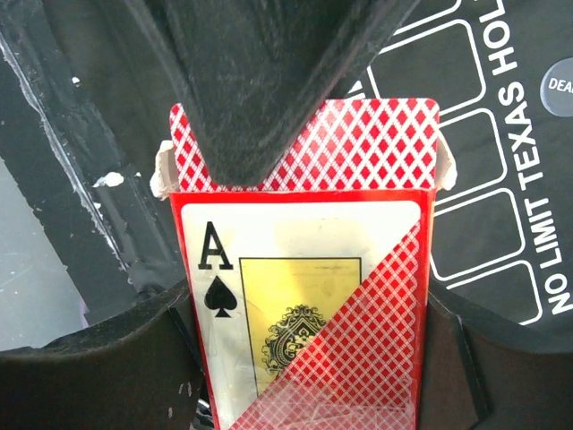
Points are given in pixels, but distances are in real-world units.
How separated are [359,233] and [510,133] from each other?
0.321m

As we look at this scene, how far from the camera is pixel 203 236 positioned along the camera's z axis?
10.1 centimetres

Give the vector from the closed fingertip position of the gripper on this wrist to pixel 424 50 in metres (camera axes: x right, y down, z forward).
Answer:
(0.111, -0.163, 0.180)

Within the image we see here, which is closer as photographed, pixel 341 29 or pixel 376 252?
pixel 341 29

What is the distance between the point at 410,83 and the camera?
336 millimetres

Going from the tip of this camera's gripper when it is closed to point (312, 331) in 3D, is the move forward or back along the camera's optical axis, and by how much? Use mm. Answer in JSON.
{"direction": "back", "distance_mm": 45}

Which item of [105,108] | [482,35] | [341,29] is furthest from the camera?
[105,108]

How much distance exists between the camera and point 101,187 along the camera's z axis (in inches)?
14.86

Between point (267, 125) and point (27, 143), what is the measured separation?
1.223 ft

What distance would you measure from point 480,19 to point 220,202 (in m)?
0.331

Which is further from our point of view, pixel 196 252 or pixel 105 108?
pixel 105 108

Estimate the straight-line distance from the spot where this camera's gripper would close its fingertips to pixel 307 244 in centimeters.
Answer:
5.4

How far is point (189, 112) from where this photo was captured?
0.085m

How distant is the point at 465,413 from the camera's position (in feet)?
0.181

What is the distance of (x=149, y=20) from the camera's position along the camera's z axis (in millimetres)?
73

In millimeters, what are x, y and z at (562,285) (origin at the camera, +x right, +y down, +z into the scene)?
(283, 72, 374)

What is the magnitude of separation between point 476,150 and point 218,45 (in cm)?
33.3

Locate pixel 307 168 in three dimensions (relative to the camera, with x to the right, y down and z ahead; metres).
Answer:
(0.005, -0.011, 0.091)

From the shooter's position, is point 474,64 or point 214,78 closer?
point 214,78

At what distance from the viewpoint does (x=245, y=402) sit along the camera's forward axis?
0.115 m

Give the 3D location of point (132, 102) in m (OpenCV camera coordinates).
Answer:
(-0.136, -0.100, 0.355)

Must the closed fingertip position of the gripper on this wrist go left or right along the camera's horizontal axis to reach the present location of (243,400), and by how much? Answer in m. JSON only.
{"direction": "left", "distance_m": 0.022}

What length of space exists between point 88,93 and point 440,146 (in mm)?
350

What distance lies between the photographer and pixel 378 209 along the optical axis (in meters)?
0.091

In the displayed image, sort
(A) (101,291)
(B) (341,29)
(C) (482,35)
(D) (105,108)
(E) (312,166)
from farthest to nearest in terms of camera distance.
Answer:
(A) (101,291)
(D) (105,108)
(C) (482,35)
(E) (312,166)
(B) (341,29)

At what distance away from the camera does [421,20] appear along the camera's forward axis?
32.3 centimetres

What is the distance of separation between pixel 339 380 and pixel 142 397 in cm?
5.8
